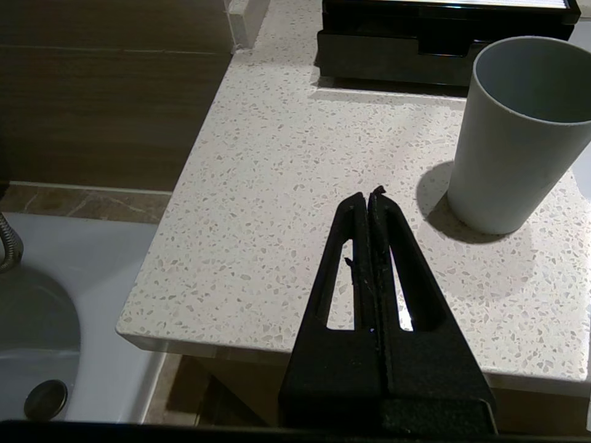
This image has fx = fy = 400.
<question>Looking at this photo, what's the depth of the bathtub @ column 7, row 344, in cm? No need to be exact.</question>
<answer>About 57 centimetres</answer>
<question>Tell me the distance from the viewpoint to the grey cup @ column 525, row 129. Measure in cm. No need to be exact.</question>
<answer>About 21 centimetres</answer>
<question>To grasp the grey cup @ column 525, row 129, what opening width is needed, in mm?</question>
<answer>About 75 millimetres</answer>
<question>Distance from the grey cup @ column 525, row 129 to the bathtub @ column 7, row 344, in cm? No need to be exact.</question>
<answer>About 71 centimetres</answer>
